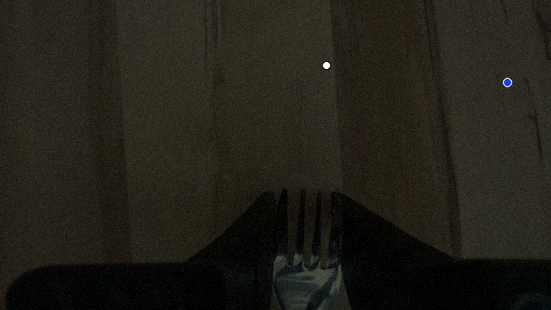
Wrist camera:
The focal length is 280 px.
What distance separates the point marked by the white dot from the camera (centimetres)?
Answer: Somewhere near 10.9 cm.
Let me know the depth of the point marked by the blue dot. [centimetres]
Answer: 10.5 cm.
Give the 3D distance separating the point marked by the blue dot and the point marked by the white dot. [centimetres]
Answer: approx 6.9 cm
